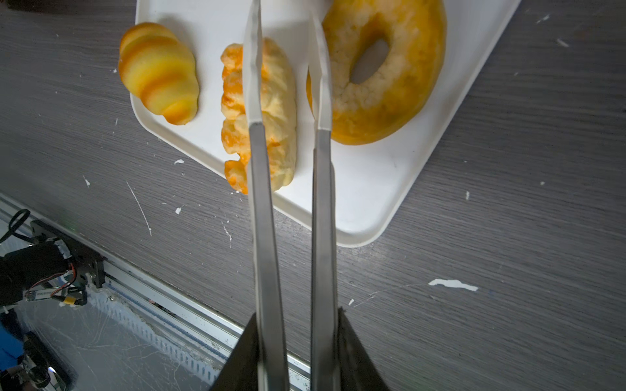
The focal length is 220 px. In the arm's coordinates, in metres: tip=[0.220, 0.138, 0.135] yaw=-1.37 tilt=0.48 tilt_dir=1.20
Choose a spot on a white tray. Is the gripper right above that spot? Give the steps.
White tray: pixel (377, 170)
Going straight down, the gripper lands at: (296, 322)
Offset right in the picture: about 0.021 m
Offset up in the picture: about 0.052 m
Picture right, in the arm's axes = (cos(yaw), sin(yaw)) = (cos(-1.37), sin(-1.37)) = (0.199, -0.980)
Picture up, in the arm's axes = (-sin(yaw), cos(yaw)) = (0.980, 0.199)
Move = offset right * picture right + offset up * picture up = 0.021 * (0.199, -0.980) + 0.052 * (0.980, 0.199) = (0.055, -0.010) m
New position = tip + move = (0.220, 0.138) + (0.055, -0.010) = (0.275, 0.128) m
Distance to move = sqrt(0.055^2 + (-0.010)^2) = 0.056 m
Lined up (within 0.02 m)? 0.056 >= 0.02, so no
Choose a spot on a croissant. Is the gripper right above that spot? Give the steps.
Croissant: pixel (157, 61)
Going straight down, the gripper lands at: (296, 322)
Offset right in the picture: about -0.166 m
Offset up in the picture: about 0.140 m
Picture right, in the arm's axes = (cos(yaw), sin(yaw)) = (cos(-1.37), sin(-1.37)) = (0.199, -0.980)
Picture up, in the arm's axes = (-sin(yaw), cos(yaw)) = (0.980, 0.199)
Move = offset right * picture right + offset up * picture up = -0.166 * (0.199, -0.980) + 0.140 * (0.980, 0.199) = (0.104, 0.191) m
New position = tip + move = (0.220, 0.138) + (0.104, 0.191) = (0.324, 0.329) m
Distance to move = sqrt(0.104^2 + 0.191^2) = 0.217 m
Lined up (within 0.02 m)? 0.217 >= 0.02, so no
